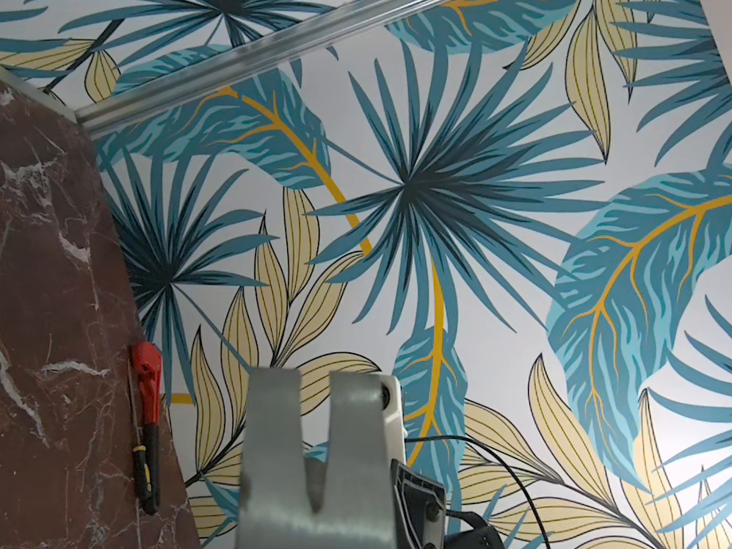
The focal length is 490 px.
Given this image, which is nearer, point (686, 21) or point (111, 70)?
point (111, 70)

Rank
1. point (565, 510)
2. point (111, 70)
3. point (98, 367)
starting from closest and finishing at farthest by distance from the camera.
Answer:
point (98, 367) → point (111, 70) → point (565, 510)

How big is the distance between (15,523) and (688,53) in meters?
0.994

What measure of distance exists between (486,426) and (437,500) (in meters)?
0.486

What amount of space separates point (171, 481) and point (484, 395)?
474mm

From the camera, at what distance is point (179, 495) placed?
2.274ft

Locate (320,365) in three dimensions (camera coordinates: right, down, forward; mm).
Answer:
(-75, 134, 767)

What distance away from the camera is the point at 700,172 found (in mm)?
776

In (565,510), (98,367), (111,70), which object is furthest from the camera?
(565,510)

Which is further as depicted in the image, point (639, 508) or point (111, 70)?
point (639, 508)

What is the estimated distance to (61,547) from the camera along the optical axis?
432 millimetres

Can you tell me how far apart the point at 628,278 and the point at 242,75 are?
64.9 centimetres

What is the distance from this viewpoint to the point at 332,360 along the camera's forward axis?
2.517 ft

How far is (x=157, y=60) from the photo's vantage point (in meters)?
0.710

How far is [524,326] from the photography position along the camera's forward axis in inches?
30.19

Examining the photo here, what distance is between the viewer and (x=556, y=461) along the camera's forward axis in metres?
0.763

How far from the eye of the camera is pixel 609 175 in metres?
0.776

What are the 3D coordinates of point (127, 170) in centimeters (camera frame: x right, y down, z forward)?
(-39.5, -15.9, 77.7)

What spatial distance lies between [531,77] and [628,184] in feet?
0.672

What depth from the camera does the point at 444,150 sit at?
2.551 ft

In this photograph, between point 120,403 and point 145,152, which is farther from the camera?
point 145,152

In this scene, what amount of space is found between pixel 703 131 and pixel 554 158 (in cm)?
20.7

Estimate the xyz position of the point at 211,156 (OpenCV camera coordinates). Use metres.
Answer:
(-0.253, -0.177, 0.778)
